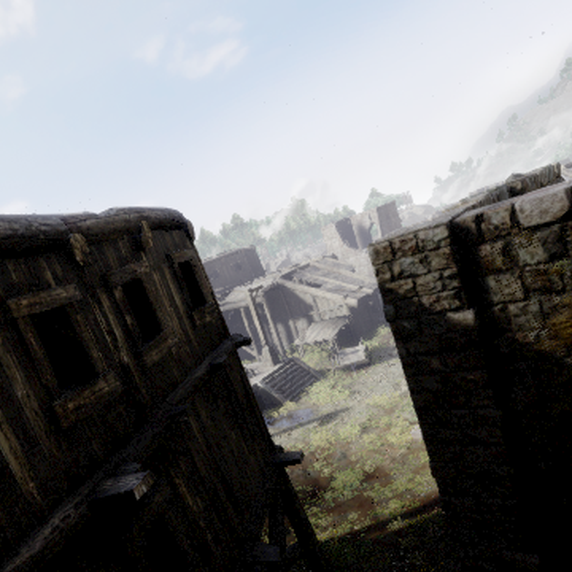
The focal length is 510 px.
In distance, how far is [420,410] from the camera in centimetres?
915

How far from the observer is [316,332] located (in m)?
36.3

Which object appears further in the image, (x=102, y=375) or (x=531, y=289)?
(x=531, y=289)

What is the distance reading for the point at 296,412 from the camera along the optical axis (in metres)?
25.6

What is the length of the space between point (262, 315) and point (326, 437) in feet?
67.5

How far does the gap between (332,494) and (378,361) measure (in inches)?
532

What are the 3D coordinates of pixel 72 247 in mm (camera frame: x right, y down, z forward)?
(-2643, -493, 6099)

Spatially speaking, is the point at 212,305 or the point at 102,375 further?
the point at 212,305

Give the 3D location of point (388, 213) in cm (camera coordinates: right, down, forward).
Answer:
(1056, -739, 5867)

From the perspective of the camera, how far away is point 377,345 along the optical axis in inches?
1293

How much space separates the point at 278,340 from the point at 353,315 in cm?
564

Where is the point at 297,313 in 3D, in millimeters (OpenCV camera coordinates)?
(790, 2201, 39347)

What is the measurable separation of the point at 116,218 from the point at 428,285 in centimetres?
495

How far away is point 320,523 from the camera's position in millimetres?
15719

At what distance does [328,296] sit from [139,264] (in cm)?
3026

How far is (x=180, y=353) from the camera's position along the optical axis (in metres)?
8.17

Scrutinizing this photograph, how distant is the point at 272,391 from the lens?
27168 mm

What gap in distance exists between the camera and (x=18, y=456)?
4.08 metres

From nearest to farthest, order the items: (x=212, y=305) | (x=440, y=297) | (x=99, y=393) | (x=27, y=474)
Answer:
(x=27, y=474) < (x=99, y=393) < (x=440, y=297) < (x=212, y=305)

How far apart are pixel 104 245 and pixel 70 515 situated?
3963 mm

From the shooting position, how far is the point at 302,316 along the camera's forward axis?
39051 mm

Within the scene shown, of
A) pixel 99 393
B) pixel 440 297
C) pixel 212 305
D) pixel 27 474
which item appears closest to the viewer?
pixel 27 474
